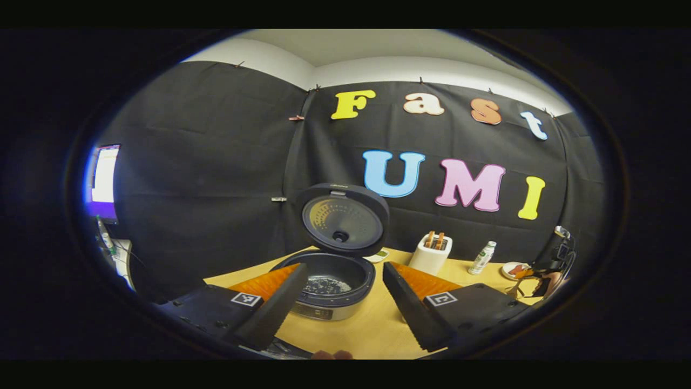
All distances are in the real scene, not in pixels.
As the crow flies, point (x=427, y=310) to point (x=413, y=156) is 89.6 centimeters.
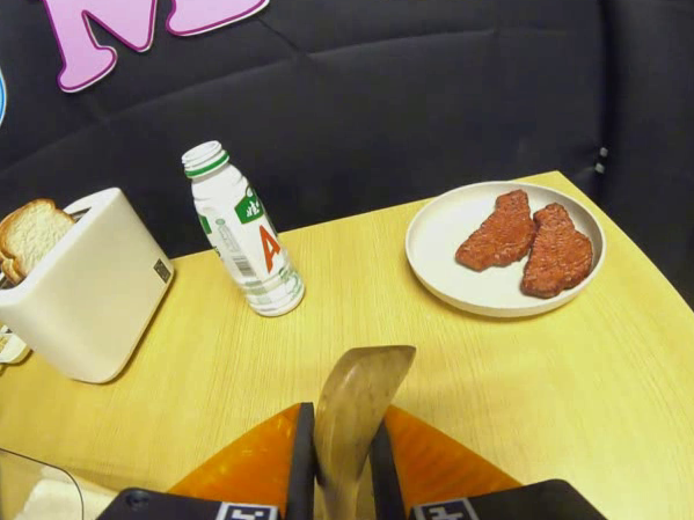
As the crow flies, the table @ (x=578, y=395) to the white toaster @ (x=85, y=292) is 46.4 centimeters.
